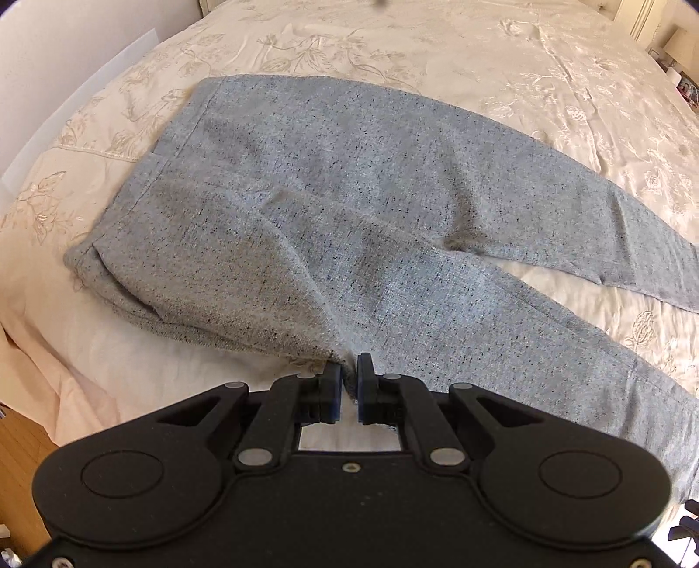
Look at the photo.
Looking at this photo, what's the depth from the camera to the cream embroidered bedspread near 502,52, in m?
0.486m
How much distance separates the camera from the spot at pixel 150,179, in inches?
11.8in
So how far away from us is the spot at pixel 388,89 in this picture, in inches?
14.2in
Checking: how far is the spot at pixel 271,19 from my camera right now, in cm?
49.2cm
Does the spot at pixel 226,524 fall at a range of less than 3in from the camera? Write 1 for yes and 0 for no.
1
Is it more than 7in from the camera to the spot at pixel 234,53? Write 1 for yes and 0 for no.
1
